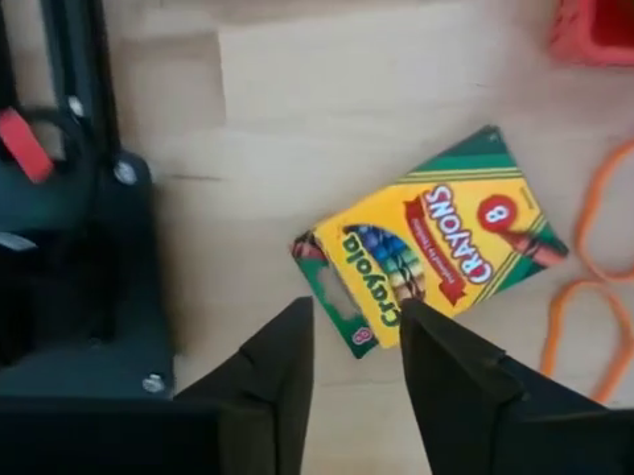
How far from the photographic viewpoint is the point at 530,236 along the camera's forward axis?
199 mm

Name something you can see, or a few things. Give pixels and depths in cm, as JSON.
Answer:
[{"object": "crayon box", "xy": [429, 257], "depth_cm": 20.6}]

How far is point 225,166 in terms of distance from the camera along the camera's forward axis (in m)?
0.22

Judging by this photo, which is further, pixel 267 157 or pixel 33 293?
pixel 267 157

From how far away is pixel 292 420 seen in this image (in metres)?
0.07

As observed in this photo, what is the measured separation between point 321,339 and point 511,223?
0.11 metres

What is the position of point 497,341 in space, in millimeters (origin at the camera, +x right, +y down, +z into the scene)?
(92, 53, 218)

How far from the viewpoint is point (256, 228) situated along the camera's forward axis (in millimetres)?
223

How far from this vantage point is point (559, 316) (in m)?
0.21

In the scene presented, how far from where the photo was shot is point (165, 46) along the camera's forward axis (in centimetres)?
21.4

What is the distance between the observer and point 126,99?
0.725 feet

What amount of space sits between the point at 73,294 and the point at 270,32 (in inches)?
6.08

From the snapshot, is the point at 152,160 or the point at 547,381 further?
the point at 152,160

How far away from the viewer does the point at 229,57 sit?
21.2 centimetres

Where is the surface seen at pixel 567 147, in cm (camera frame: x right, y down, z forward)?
(11.8, -4.3, 20.1)

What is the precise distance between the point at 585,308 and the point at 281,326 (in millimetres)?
189

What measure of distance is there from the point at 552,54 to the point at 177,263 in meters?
0.21

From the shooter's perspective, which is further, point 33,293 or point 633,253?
point 633,253
